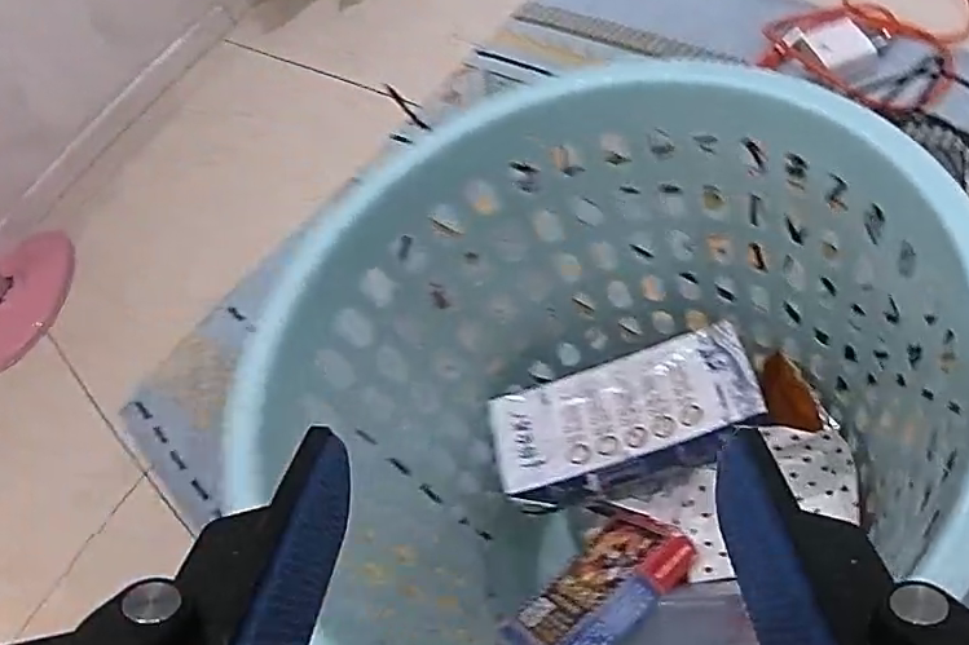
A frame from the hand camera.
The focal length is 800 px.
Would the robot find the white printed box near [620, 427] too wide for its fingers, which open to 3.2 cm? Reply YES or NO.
YES.
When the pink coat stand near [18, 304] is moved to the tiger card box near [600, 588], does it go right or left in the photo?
Right.
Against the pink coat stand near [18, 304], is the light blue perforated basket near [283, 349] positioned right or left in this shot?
Right.
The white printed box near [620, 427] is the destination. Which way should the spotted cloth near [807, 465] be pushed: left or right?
Left.
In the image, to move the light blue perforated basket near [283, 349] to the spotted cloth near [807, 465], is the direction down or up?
Down.
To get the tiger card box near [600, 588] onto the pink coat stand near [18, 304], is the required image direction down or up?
Up.
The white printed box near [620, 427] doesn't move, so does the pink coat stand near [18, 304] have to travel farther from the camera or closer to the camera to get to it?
Closer.
